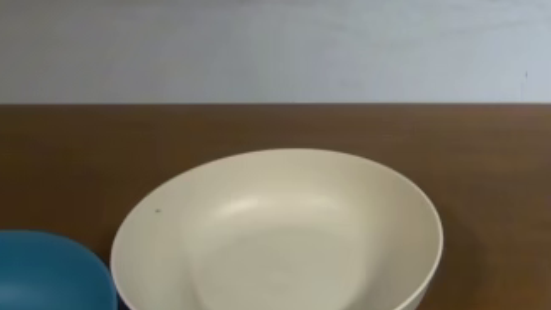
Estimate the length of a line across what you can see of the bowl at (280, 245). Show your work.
Actual span ≈ 19.2 cm
Edge pixels: (111, 269), (442, 241)
Apparent span = √((442 − 111)² + (269 − 241)²) = 332 px
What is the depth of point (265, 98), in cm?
63.9
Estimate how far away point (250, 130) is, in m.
0.580
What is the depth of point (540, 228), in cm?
40.8
